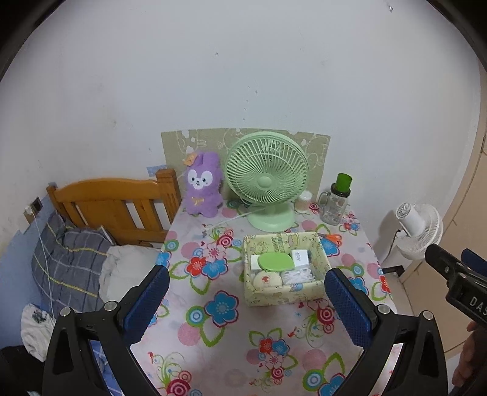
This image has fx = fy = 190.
Relative to the camera, where is the fuzzy purple plush toy? Axes are x right, y down, z forward; units are inches.
Answer:
(-5.6, -1.9, 24.4)
